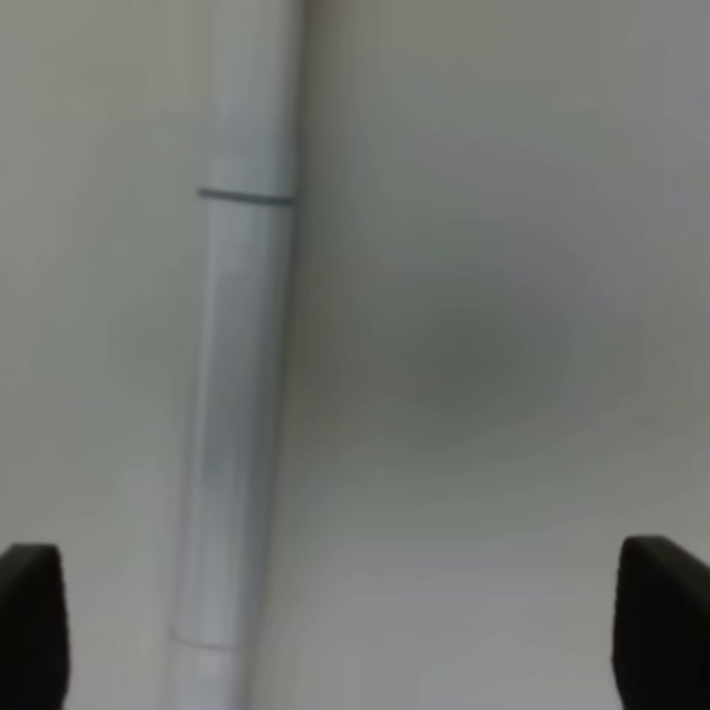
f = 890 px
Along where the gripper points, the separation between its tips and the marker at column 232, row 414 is 4 cm.
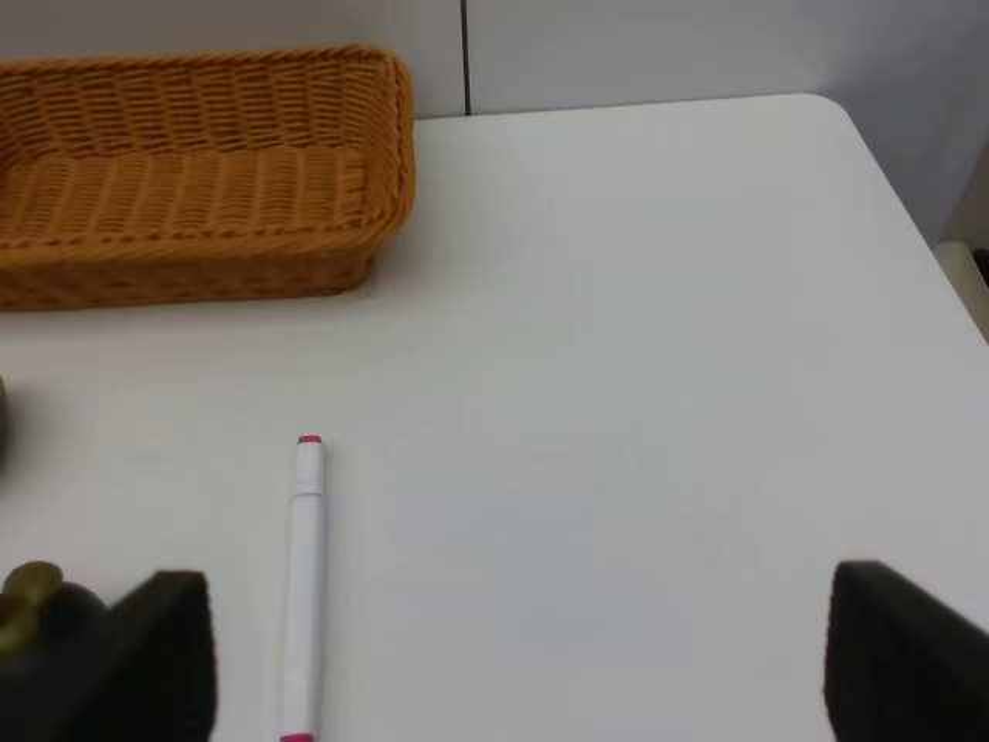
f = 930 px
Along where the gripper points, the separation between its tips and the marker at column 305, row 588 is 24 cm.
